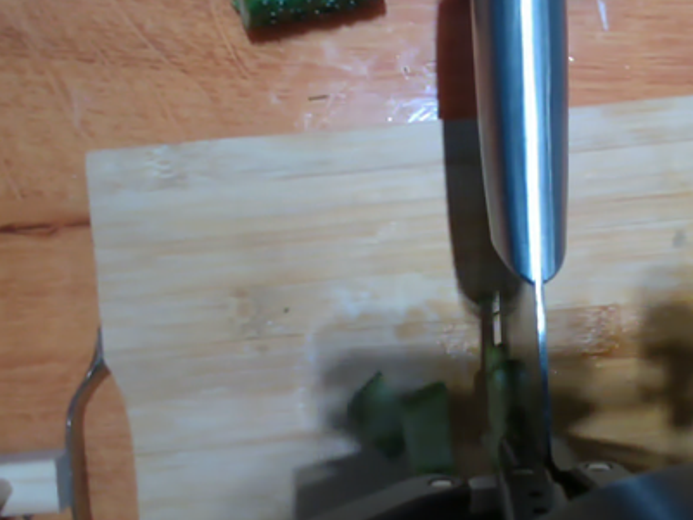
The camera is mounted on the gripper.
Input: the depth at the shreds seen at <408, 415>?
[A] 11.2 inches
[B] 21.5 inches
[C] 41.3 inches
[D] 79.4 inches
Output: A
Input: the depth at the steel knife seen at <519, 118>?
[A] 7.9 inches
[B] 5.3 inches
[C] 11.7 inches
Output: A
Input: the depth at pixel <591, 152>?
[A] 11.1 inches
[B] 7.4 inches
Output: A
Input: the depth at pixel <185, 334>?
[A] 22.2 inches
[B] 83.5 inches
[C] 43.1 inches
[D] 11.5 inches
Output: D
